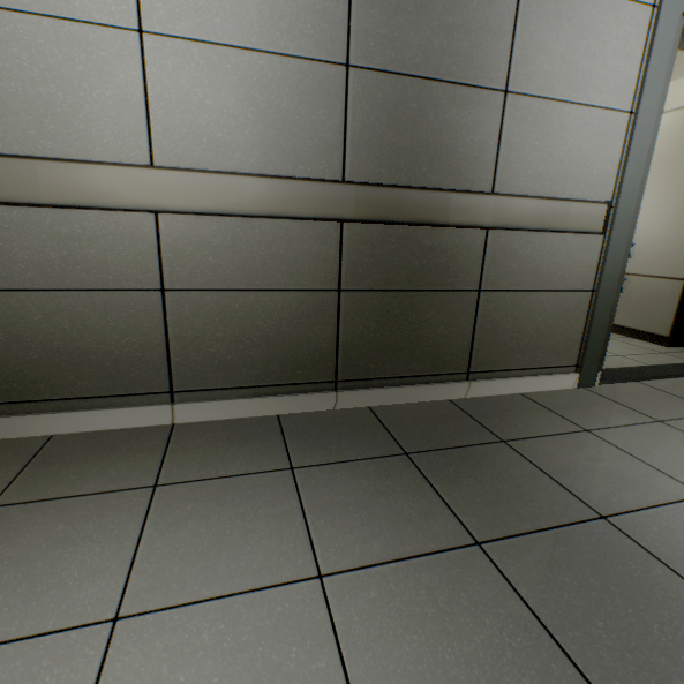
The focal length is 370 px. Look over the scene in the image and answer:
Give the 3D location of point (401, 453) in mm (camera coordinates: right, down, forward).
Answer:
(259, 485, 1621)

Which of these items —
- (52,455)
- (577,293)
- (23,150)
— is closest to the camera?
(23,150)

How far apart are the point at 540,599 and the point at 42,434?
198 cm

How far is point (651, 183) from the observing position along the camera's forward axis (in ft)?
11.7

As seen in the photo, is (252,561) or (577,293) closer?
(252,561)

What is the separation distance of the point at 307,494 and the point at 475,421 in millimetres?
1027

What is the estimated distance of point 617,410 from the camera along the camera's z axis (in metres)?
2.16

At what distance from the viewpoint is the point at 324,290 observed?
183 centimetres

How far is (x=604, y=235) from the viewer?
7.28ft

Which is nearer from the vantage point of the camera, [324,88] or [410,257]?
[324,88]

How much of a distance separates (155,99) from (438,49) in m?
1.26

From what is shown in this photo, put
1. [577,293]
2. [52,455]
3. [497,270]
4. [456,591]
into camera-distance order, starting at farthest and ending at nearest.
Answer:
[577,293] > [497,270] > [52,455] > [456,591]

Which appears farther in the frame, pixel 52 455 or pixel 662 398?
pixel 662 398

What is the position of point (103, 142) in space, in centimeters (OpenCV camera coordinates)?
(-94, -78, 141)

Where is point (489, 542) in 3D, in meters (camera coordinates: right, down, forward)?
(0.46, 0.62, 1.17)

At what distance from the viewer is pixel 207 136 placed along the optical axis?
1.51 metres

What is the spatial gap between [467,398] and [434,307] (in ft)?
2.01

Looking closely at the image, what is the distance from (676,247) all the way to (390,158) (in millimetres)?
3267

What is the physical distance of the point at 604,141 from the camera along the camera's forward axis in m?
2.04

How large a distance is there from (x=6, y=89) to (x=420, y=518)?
2.10 m

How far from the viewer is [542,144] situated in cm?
194

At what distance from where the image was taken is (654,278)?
11.8 feet

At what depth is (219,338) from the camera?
1748 mm
